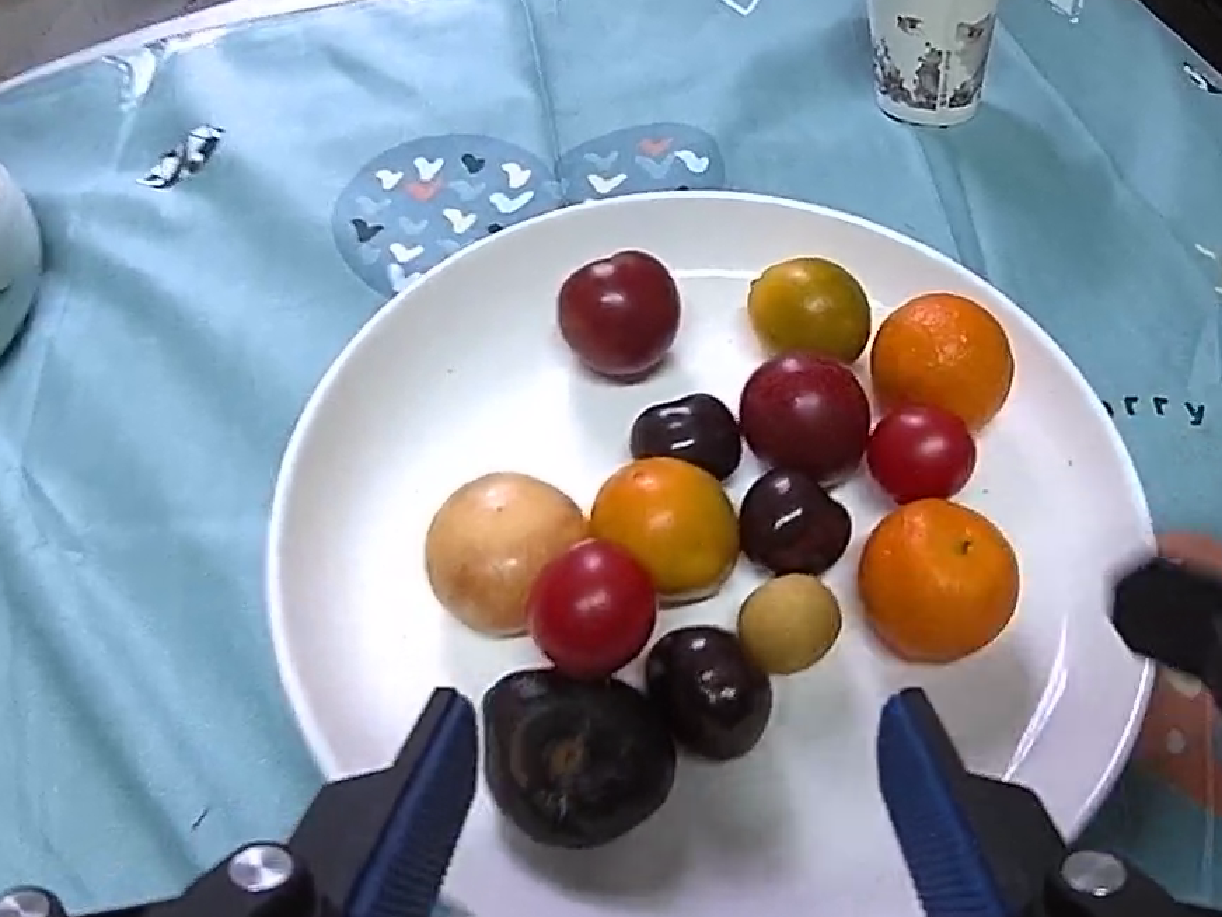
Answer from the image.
If this were one lens of a stereo pair, which would show the larger disparity between left and right images: the paper cup or the big dark fruit at <578, 757>?

the big dark fruit

If the camera image is displayed rotated a half-turn, which side, right or left, would the fruits be on relative to the paper cup?

right

Which way in the image would the paper cup need to slide to cover the fruits, left or right?

left

If a grasp were aimed at the exact centre of this view, on which side of the gripper would the white plate at <365, 463> be, right or left?

left

Taking the top-left corner as the origin, which would have the minimum y pixel coordinate, the fruits or the big dark fruit at <578, 757>?

the fruits

